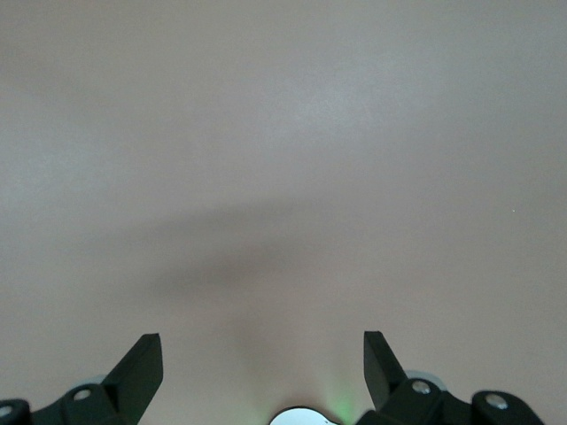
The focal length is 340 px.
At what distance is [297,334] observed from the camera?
69.8 cm

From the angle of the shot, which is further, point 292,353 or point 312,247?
point 292,353

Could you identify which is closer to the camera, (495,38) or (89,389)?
(89,389)

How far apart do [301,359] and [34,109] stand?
27.72 inches

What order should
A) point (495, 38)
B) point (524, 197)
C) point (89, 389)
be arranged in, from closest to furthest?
point (89, 389)
point (495, 38)
point (524, 197)

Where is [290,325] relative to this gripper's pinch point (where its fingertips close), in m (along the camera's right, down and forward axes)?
(0.020, 0.166, 0.530)

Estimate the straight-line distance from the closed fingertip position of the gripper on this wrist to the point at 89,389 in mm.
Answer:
77

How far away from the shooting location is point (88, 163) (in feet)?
2.106

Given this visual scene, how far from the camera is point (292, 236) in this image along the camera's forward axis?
65.9 cm

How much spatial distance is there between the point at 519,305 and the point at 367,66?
55.0 centimetres

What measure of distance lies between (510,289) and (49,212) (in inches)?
36.03

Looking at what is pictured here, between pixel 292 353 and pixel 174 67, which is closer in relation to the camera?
pixel 174 67

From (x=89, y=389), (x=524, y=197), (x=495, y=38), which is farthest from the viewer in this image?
(x=524, y=197)

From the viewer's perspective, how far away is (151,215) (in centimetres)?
65.9

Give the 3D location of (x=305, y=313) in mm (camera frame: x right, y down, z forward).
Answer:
(39, 201, 688)

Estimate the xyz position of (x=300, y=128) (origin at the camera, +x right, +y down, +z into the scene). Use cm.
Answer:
(2.7, -15.4, 62.2)

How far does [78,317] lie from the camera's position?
2.306 feet

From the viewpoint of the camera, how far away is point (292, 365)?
71.1 cm

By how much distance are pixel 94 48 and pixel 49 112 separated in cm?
14.6

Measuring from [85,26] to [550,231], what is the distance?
36.61 inches

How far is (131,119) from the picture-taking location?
0.625 metres

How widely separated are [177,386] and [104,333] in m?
0.189

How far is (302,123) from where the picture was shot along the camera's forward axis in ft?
2.034

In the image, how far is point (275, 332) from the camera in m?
0.698

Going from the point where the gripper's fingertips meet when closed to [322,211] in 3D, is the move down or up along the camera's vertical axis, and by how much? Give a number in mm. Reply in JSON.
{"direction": "up", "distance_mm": 65}

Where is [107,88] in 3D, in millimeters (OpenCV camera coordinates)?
(-322, -228, 615)

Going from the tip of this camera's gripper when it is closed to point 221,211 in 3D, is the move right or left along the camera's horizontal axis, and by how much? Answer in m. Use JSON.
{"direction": "left", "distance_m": 0.112}
